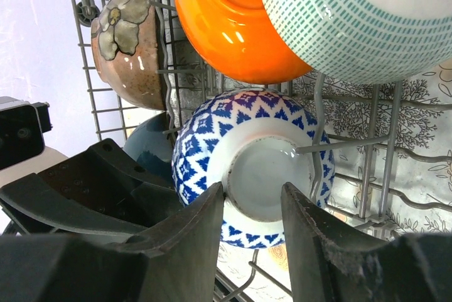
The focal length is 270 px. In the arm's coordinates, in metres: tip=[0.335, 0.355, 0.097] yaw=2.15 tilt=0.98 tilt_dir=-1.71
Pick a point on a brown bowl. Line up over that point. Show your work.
Brown bowl: pixel (128, 55)
Going straight down, the gripper lands at: (257, 185)
Offset right in the image ≈ -0.168 m
Offset up in the image ≈ 0.077 m
Image right, in the arm's axes = (cos(yaw), sin(yaw)) = (cos(2.15), sin(2.15)) = (-0.547, 0.837)
Image up, in the arm's axes = (-sin(yaw), cos(yaw)) = (-0.837, -0.547)
Move = offset right × image right + offset up × image up = -0.168 × (-0.547, 0.837) + 0.077 × (-0.837, -0.547) = (0.027, -0.183) m
Goal = tip + move = (0.335, 0.355) + (0.027, -0.183) = (0.362, 0.172) m
Distance to move = √(0.027² + (-0.183)²) = 0.185 m
Lined up before the move (within 0.02 m)? 0.185 ≥ 0.02, so no
